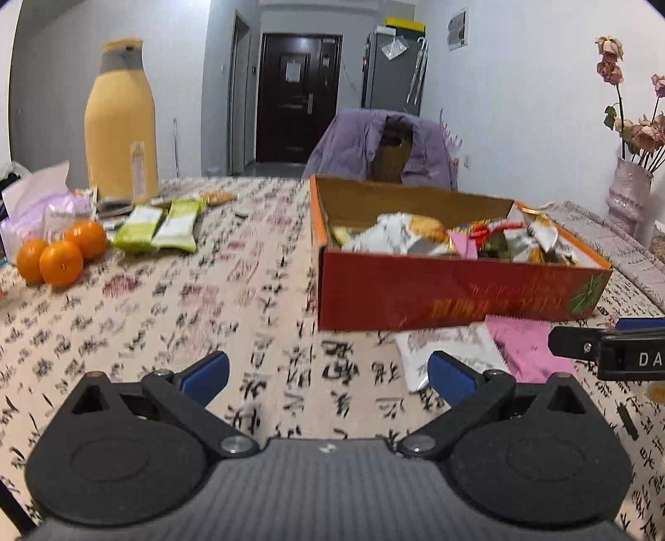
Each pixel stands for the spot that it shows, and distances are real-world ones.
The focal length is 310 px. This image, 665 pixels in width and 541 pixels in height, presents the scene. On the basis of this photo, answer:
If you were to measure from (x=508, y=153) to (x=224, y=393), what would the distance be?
168.3 centimetres

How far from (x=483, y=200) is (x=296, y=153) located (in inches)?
177.53

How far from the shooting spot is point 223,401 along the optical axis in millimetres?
170

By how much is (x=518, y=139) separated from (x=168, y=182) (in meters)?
1.504

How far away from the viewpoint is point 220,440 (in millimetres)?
59

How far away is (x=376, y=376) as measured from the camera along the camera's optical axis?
20.1 cm

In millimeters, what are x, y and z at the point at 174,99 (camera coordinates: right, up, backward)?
(-1352, 1484, -2143)

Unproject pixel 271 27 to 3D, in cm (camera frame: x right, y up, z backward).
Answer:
(-89.0, 358.9, -349.4)

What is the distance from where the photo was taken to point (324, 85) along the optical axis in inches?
160.00

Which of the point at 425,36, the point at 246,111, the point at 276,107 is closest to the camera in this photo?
the point at 425,36

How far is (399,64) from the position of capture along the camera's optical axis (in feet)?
8.210

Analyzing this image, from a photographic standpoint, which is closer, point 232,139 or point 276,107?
point 232,139

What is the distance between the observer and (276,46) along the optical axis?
12.126 ft

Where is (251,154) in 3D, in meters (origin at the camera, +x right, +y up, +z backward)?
(-1.221, 1.743, -4.362)

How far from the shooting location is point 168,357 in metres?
0.194

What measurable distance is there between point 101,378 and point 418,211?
0.426 meters

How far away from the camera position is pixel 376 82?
2619mm

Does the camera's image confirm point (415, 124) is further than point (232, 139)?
No

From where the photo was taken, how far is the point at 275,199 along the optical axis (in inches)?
20.74

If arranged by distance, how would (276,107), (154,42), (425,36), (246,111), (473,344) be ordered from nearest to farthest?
(473,344)
(154,42)
(425,36)
(246,111)
(276,107)

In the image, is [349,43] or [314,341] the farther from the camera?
[349,43]

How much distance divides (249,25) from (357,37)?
1.625m

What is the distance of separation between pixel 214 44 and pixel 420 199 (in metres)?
2.869
